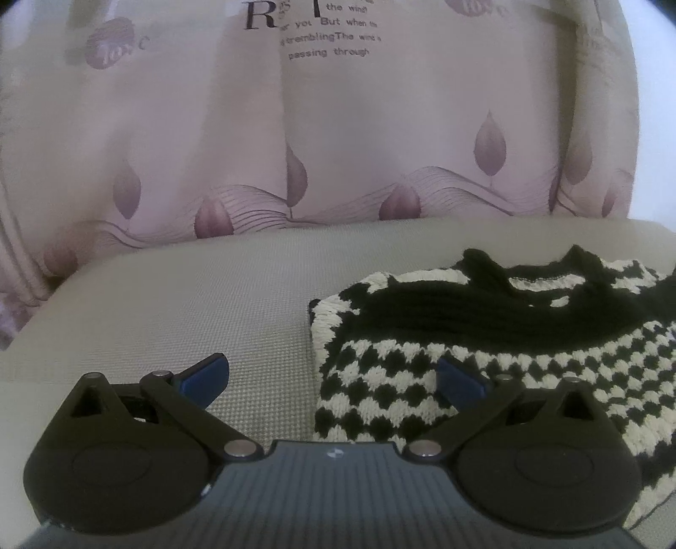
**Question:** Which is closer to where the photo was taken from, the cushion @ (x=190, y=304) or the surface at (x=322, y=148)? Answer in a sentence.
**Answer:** The cushion @ (x=190, y=304) is closer to the camera.

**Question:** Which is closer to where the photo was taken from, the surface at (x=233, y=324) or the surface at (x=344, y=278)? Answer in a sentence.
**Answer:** The surface at (x=233, y=324) is closer to the camera.

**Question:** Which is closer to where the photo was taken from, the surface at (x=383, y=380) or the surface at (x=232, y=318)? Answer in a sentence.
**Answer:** The surface at (x=383, y=380) is closer to the camera.

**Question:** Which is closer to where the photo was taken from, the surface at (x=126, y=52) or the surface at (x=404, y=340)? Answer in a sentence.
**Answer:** The surface at (x=404, y=340) is closer to the camera.

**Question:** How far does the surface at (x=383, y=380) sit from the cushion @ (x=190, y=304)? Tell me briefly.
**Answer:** Estimated: 206 mm.

